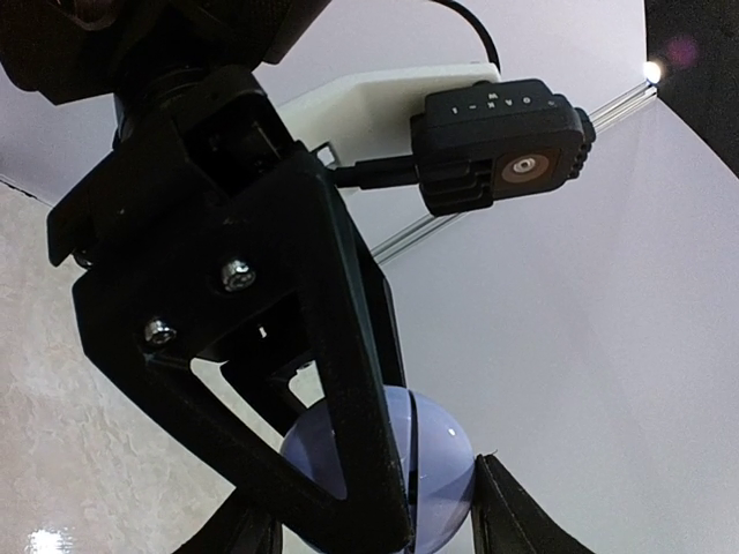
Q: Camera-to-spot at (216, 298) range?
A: In this image, the depth of the spot at (216, 298) is roughly 74 millimetres.
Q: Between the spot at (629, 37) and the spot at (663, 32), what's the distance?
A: The straight-line distance between the spot at (629, 37) and the spot at (663, 32) is 2014 millimetres.
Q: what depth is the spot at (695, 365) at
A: Looking through the camera, the spot at (695, 365) is about 477 millimetres away.
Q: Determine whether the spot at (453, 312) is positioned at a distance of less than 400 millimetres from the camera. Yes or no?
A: no
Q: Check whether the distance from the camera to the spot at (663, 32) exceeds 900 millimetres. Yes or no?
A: yes
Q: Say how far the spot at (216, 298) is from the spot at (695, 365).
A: Measured point to point, the spot at (216, 298) and the spot at (695, 365) are 702 millimetres apart.
